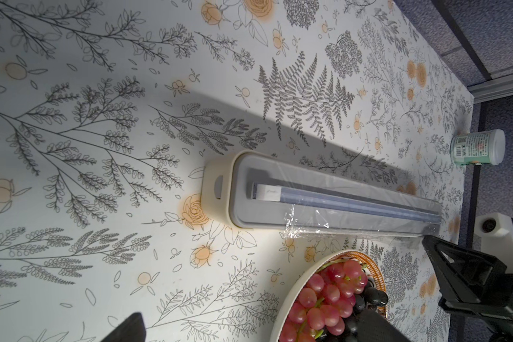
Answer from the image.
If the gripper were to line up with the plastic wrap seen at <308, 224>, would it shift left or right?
right
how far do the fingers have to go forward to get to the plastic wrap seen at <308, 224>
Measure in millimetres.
around 87 mm
